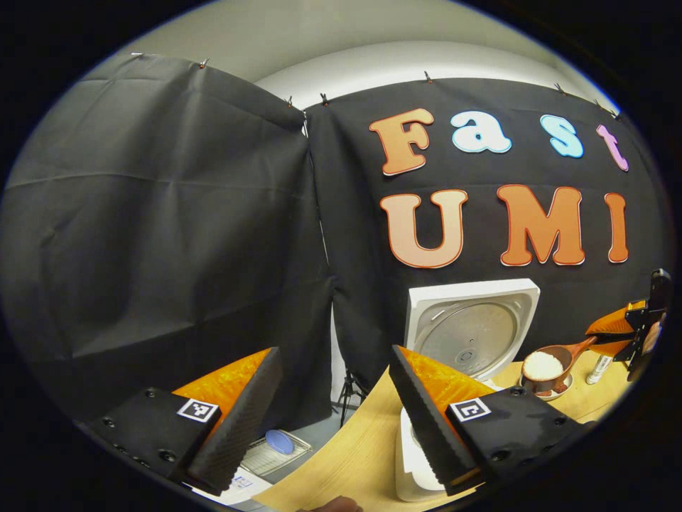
[request] Which of point (290, 185) and point (344, 261) is at the greater distance from the camera? Format: JSON
[reply] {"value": "point (344, 261)"}
[request] Assess if point (226, 395) is at a larger distance from the camera than point (410, 123). Format: JSON
[reply] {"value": false}
[request] Camera distance of point (180, 174) (cm)? Format: JSON
[reply] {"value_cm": 43.7}
[request] Depth to point (323, 256), please. Give it in cm. Format: JSON
[reply] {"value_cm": 102.6}
[request] Looking at this photo, what's the depth of point (511, 184) (cm)? Format: JSON
[reply] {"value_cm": 59.7}
[request] Judging from the image, how far is point (226, 395) from point (410, 123) (cm)? Format: JSON
[reply] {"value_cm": 107.3}
[request] Between point (344, 261) and point (323, 256), what's the distance (cm)? Format: JSON
[reply] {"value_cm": 10.0}
